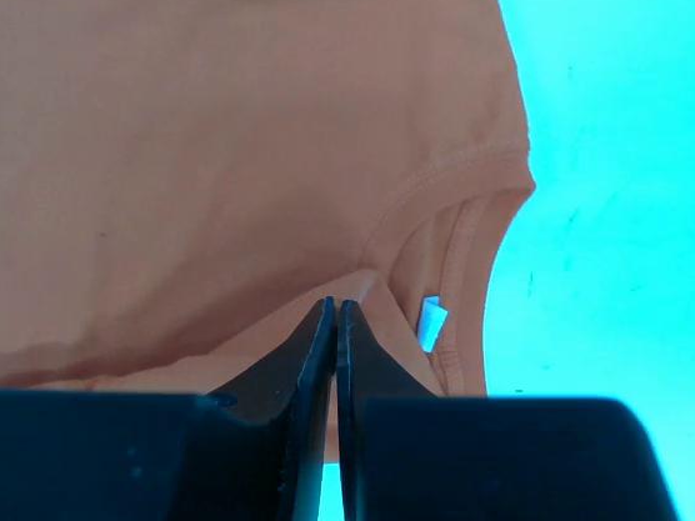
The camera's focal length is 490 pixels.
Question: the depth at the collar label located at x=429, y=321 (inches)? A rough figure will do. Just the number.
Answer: 11

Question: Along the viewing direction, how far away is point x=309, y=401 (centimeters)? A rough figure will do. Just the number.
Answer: 8

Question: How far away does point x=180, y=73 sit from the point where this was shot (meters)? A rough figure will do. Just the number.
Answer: 0.25

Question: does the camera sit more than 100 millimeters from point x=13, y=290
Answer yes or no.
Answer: yes

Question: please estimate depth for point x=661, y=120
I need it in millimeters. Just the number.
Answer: 261

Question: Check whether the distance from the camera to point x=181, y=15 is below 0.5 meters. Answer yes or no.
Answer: yes

